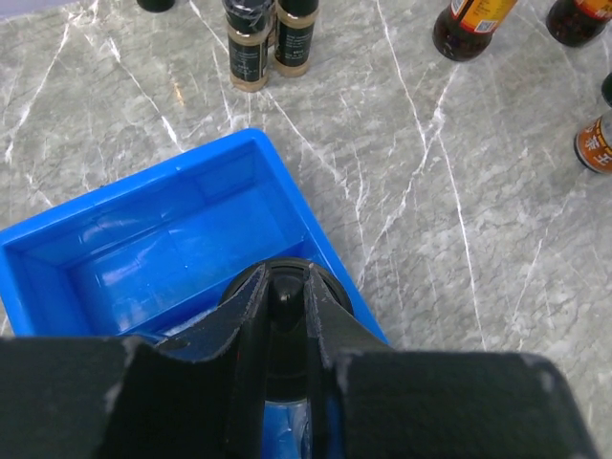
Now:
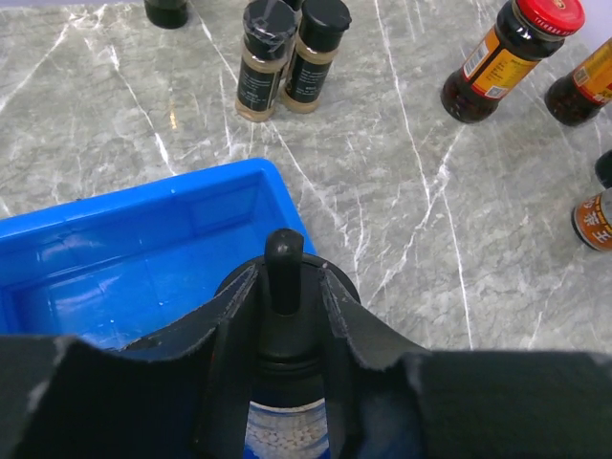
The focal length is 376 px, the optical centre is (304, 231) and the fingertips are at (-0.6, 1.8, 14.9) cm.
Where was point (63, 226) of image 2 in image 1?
[93, 210]
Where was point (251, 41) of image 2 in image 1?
[233, 18]
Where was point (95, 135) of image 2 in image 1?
[109, 126]
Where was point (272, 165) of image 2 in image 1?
[262, 134]
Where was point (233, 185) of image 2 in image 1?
[232, 157]
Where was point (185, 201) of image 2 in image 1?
[192, 175]
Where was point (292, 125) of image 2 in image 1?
[286, 90]
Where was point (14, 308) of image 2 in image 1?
[69, 283]
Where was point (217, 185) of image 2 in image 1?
[215, 158]
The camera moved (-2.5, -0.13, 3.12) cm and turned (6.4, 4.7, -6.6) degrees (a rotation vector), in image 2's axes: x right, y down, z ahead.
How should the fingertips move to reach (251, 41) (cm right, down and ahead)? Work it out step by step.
In image 1: (233, 18)
Lens distortion: small
Without the rotation = (233, 18) rotated by (-6.4, -4.7, 6.6) degrees = (227, 59)
Parallax in x = 227 - 251 = -24 px
Pixels from centre = 227 - 304 = -77 px
Depth = (focal length * move right - pixels from centre * move ahead) / parallax = (376 * (-2.5) - (-77) * 3.12) / (-24) = (-940 - (-240.24)) / (-24) = -699.76 / (-24) = 29.2 cm
Right of the camera = (x - centre x) * depth / focal length = (251 - 304) * 29.2 / 376 = -4.1 cm
Down from the camera = (y - centre y) * depth / focal length = (41 - 231) * 29.2 / 376 = -14.8 cm
From the fingertips = (right, down, depth) - fingertips = (-4.1, -14.8, 29.2) - (-0.6, 1.8, 14.9) = (-3.5, -16.6, 14.3) cm
Between the fingers? no
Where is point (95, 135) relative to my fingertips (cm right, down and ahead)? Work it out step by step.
In image 1: (109, 126)
Lens distortion: small
Without the rotation = (109, 126) rotated by (-6.4, -4.7, 6.6) degrees = (86, 143)
Parallax in x = 86 - 95 = -9 px, too small to triangulate
Depth ~ 32.3 cm
Right of the camera ~ -18.2 cm
Down from the camera ~ -8.4 cm
From the fingertips = (right, down, depth) - fingertips = (-18.2, -8.4, 32.3) - (-0.6, 1.8, 14.9) = (-17.6, -10.2, 17.4) cm
Between the fingers? no
